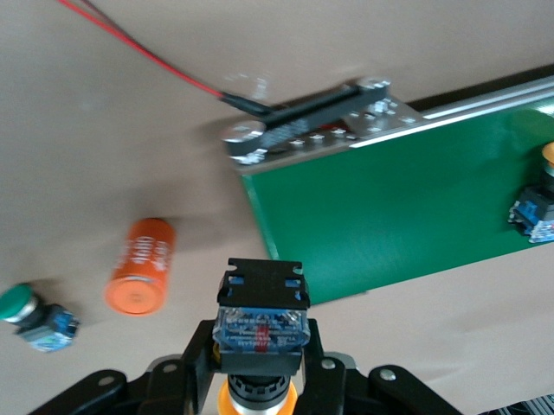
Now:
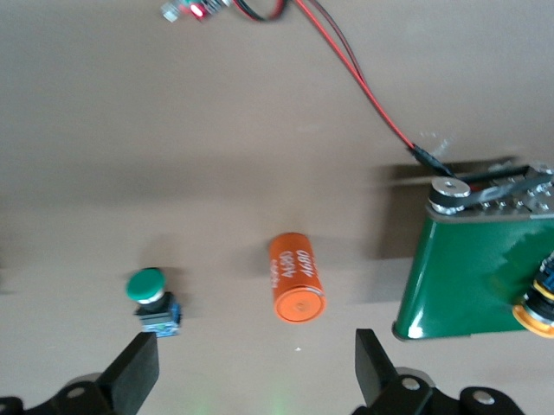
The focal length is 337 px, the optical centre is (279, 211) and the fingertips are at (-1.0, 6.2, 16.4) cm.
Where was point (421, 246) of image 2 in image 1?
[252, 208]
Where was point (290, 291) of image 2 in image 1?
[113, 283]
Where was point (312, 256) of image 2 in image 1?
[164, 239]
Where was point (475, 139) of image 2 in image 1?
[297, 69]
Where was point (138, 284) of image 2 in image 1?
[3, 303]
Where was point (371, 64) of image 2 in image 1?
[120, 13]
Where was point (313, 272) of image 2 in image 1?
[149, 258]
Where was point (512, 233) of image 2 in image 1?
[342, 166]
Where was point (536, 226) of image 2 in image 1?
[365, 154]
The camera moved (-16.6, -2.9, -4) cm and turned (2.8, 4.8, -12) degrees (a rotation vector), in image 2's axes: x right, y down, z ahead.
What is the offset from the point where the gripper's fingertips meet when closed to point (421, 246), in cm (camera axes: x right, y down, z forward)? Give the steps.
Same point in image 1: (252, 208)
Lens distortion: small
Corrected for the turn = (252, 208) rotated by (-2.8, -4.8, 12) degrees = (223, 216)
Parallax in x = 223 - 421 = -198 px
Pixels from centre = 223 - 279 = -56 px
Depth = (focal length * move right - pixels from centre * move ahead) / parallax = (337 * (-16.6) - (-56) * (-4)) / (-198) = (-5594.2 - 224) / (-198) = -5818.2 / (-198) = 29.4 cm
Right of the camera = (x - centre x) * depth / focal length = (421 - 279) * 29.4 / 337 = 12.4 cm
Down from the camera = (y - centre y) * depth / focal length = (246 - 211) * 29.4 / 337 = 3.1 cm
From the fingertips = (right, down, depth) - fingertips = (12.4, 3.1, 29.4) - (-1.0, 6.2, 16.4) = (13.4, -3.1, 13.0) cm
Between the fingers? no
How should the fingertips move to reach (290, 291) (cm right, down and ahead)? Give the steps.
Same point in image 1: (113, 283)
Lens distortion: small
Corrected for the turn = (113, 283) rotated by (-2.8, -4.8, 12) degrees = (61, 263)
Parallax in x = 61 - 290 = -229 px
Pixels from centre = 61 - 279 = -218 px
Depth = (focal length * move right - pixels from centre * move ahead) / parallax = (337 * (-16.6) - (-218) * (-4)) / (-229) = (-5594.2 - 872) / (-229) = -6466.2 / (-229) = 28.2 cm
Right of the camera = (x - centre x) * depth / focal length = (290 - 279) * 28.2 / 337 = 0.9 cm
Down from the camera = (y - centre y) * depth / focal length = (291 - 211) * 28.2 / 337 = 6.7 cm
From the fingertips = (right, down, depth) - fingertips = (0.9, 6.7, 28.2) - (-1.0, 6.2, 16.4) = (1.9, 0.5, 11.8) cm
Between the fingers? no
